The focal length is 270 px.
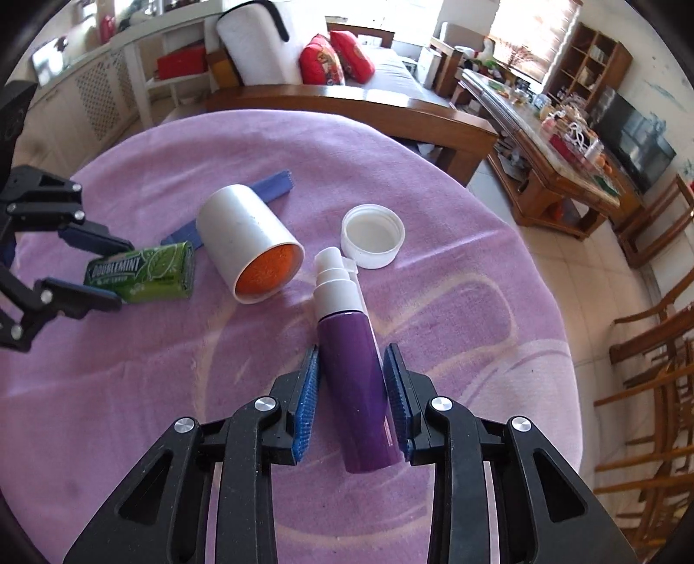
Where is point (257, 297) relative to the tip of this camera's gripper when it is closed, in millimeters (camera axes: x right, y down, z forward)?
(-47, -33, 3)

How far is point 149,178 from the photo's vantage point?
6.50 inches

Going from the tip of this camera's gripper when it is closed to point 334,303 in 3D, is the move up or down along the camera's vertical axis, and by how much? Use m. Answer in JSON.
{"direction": "up", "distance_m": 0.031}

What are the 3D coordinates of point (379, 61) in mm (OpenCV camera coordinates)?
(221, -1576, 1342)

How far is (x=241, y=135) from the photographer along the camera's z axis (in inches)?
7.54

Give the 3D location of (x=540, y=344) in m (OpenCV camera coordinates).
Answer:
(0.124, 0.035, 0.138)

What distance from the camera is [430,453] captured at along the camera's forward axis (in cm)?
6.3

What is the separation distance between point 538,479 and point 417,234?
0.148 metres

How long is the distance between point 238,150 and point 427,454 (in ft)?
0.749

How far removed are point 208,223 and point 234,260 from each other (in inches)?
1.15

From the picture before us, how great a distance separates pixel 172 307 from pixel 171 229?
58 millimetres

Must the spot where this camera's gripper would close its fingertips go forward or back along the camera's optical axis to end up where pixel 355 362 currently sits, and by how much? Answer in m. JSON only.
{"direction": "back", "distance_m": 0.024}

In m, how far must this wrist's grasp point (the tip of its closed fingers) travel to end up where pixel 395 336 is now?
0.028

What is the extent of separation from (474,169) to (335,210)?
0.776 metres

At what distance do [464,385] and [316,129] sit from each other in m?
0.222

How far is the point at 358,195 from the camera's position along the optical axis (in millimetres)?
173

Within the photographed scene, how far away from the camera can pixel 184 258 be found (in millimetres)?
120

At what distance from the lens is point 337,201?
6.63 inches

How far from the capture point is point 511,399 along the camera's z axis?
123 millimetres

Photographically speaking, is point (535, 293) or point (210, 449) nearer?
point (210, 449)

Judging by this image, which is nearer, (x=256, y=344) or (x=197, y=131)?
(x=256, y=344)

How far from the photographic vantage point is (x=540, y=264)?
1168mm

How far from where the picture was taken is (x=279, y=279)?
0.440ft

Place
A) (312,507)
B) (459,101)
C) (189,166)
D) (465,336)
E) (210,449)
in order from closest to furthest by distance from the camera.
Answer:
(210,449) < (312,507) < (465,336) < (189,166) < (459,101)

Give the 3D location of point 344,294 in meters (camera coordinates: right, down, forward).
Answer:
(-0.002, 0.002, 0.119)

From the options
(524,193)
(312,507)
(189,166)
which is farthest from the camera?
(524,193)

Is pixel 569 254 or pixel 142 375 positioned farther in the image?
pixel 569 254
